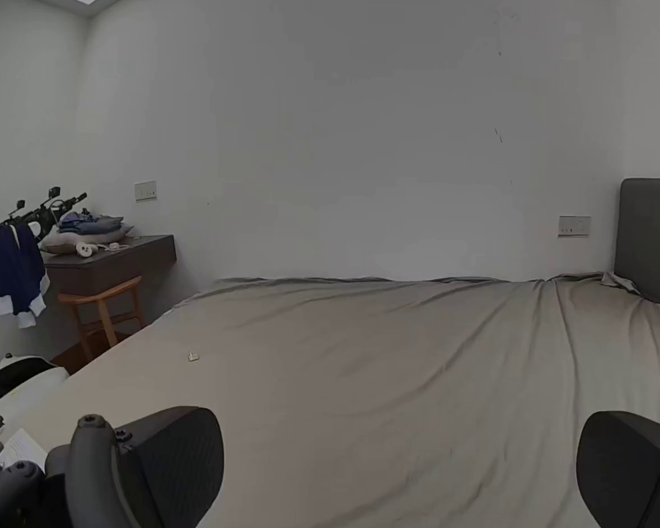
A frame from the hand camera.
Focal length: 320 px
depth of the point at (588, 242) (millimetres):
1148
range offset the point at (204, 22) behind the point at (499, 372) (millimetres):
672
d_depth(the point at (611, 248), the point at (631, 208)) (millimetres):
177
